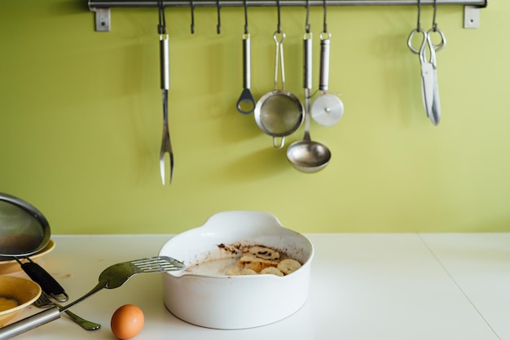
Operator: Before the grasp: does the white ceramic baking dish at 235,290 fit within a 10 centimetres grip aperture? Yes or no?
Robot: no
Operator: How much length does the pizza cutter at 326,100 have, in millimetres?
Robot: It's 188 millimetres long.
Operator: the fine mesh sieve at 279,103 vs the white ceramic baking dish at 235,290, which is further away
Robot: The fine mesh sieve sits farther back.
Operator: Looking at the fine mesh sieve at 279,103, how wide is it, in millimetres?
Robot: Best guess: 92 millimetres.
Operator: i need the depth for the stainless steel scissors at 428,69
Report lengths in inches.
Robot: It's roughly 66.5 inches from the lens.
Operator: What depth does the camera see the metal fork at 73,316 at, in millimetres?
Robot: 1433 millimetres from the camera.
